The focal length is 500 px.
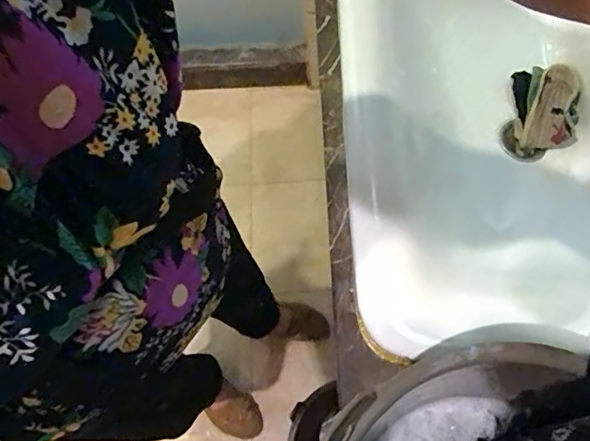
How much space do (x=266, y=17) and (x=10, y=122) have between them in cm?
121.7

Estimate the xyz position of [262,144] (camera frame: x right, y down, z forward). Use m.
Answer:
(-0.086, -0.208, 1.368)

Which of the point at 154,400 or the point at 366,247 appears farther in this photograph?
the point at 154,400

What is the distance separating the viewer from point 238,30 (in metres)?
1.346

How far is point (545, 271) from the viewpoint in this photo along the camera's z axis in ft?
1.580

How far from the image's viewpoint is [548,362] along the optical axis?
323mm

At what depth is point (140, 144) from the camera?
0.893ft

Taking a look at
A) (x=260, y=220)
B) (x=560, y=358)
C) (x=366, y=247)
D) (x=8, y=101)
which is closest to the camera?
(x=8, y=101)

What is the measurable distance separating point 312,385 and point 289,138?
0.651 m

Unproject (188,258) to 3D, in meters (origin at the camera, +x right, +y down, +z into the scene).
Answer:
(-0.084, 0.030, 0.410)

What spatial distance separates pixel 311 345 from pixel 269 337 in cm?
10.1

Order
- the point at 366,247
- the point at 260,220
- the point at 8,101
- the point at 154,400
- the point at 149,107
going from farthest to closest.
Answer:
the point at 260,220 > the point at 154,400 > the point at 366,247 > the point at 149,107 > the point at 8,101

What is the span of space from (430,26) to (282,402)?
876 millimetres

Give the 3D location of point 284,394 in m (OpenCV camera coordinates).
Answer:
(-0.020, 0.396, 1.148)

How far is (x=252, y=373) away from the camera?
1169 millimetres

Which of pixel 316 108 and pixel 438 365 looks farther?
pixel 316 108

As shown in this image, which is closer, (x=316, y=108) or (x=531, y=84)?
(x=531, y=84)

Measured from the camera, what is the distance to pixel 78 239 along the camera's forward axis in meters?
0.273

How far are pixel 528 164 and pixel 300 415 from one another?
630mm

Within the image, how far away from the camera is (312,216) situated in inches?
52.53

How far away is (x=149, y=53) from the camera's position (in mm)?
271

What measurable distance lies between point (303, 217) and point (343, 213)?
774 mm

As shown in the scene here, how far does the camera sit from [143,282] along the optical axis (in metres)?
0.373
